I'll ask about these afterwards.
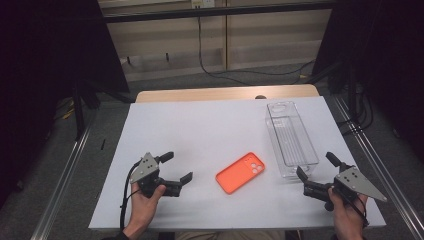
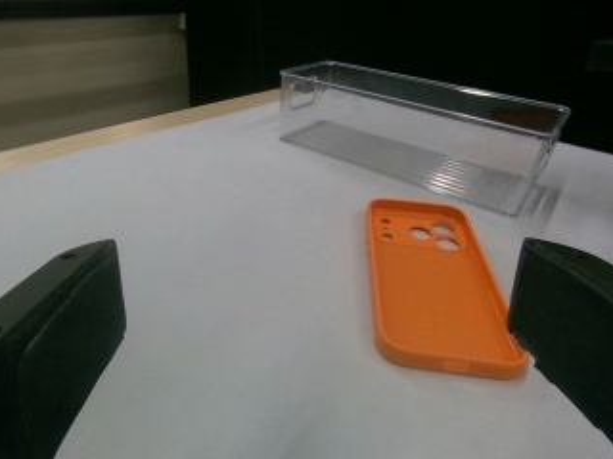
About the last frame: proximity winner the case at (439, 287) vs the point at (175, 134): the case at (439, 287)
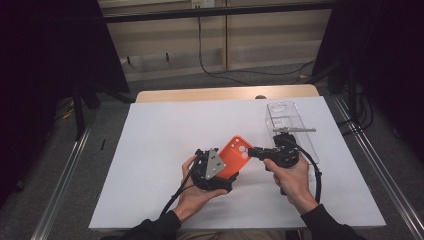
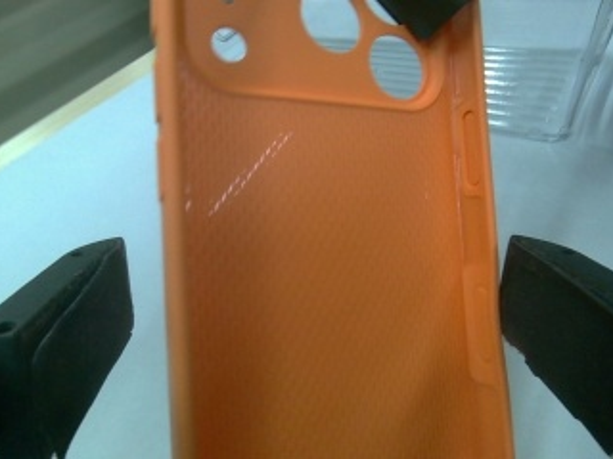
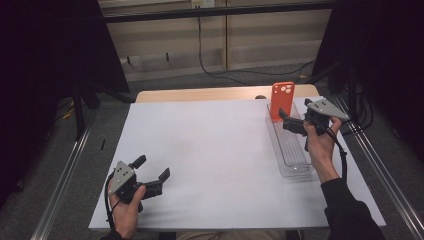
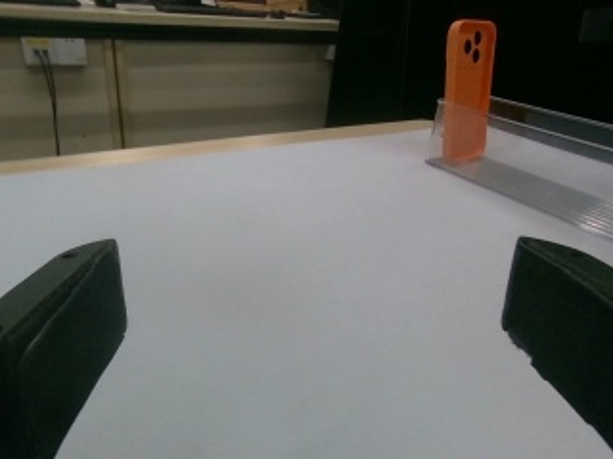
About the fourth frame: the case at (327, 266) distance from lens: 88 millimetres
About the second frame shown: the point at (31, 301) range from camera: 61 millimetres
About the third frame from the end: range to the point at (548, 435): 133 millimetres
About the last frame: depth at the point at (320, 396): 192 millimetres
